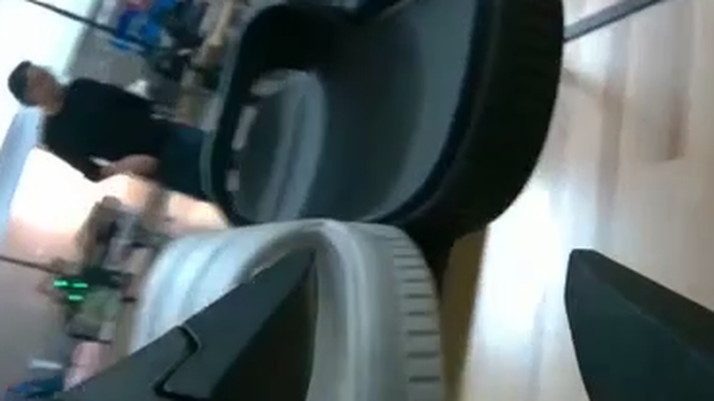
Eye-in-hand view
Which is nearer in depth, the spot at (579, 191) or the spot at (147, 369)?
The spot at (147, 369)
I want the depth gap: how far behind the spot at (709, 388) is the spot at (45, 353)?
315.4 cm
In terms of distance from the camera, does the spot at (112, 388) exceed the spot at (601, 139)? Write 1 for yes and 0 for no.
0
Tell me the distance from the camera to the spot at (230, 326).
7.7 cm
